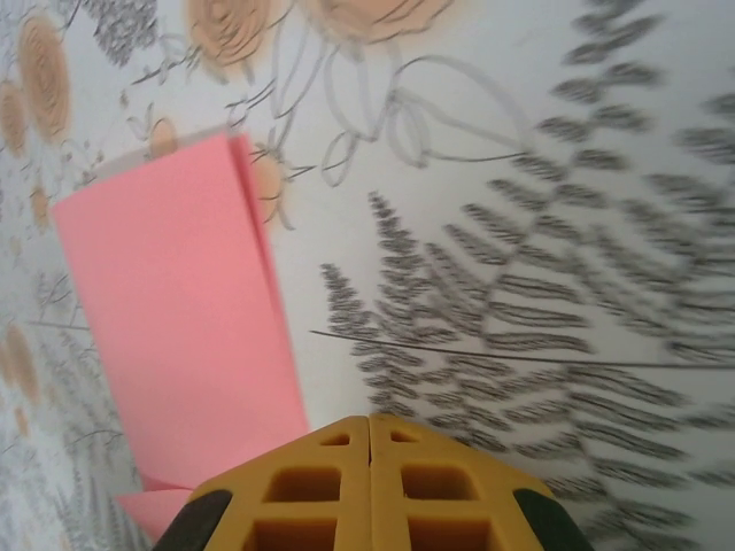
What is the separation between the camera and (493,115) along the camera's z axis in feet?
0.218

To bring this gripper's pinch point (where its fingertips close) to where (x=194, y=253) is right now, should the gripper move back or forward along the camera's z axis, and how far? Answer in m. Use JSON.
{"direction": "forward", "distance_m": 0.025}

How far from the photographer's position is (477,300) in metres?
0.074

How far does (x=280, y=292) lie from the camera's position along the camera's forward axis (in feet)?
0.339

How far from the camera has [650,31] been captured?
53 mm

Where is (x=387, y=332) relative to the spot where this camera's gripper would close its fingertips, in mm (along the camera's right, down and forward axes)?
(3, -23, -7)

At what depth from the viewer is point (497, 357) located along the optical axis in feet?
0.243

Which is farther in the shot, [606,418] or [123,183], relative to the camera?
[123,183]

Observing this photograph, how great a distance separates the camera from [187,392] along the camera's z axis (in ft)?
0.459

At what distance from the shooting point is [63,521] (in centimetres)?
27.0

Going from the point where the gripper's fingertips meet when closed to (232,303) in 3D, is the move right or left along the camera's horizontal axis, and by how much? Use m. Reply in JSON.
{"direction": "left", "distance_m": 0.035}

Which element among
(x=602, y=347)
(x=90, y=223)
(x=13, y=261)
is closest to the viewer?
(x=602, y=347)

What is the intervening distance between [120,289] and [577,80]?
0.498 feet

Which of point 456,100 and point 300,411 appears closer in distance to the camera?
point 456,100

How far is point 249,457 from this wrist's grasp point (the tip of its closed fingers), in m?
0.050

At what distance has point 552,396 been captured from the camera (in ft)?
0.228

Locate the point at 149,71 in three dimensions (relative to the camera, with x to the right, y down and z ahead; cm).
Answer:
(-5.7, -5.3, 11.8)

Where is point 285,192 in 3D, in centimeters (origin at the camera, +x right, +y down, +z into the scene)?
(-1.8, -1.7, 9.6)

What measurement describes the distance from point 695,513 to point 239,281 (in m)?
0.095

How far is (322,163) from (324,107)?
0.034ft

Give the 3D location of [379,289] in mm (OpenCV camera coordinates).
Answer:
(2, 3, 86)

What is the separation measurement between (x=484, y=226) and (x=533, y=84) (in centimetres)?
2.1

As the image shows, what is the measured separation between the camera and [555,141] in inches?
2.44

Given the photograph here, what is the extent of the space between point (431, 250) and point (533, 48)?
0.110 ft

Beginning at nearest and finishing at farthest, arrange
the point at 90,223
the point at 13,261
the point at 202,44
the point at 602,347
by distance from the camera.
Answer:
the point at 602,347 < the point at 202,44 < the point at 90,223 < the point at 13,261

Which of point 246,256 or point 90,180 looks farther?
point 90,180

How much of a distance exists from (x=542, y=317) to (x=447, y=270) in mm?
17
